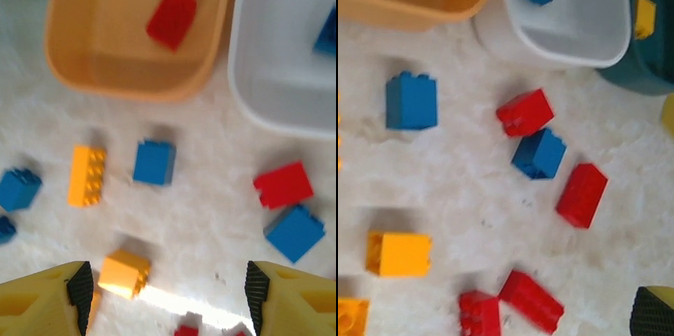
Report the depth value at the point at [651, 8]. (in inches) No need to be exact. Answer: 20 in.
The point at [620, 36] — depth (inches)? No need to be exact. Answer: 17 in.
the point at [415, 0] or the point at [383, 249] nearer to camera Answer: The point at [383, 249].
Please report the distance between the lens and the point at [461, 173]. (in inches) No need to be exact. Answer: 14 in.
Checking: how far is the point at [400, 87] from my camera right now (inches)? No need to be exact. Answer: 12 in.
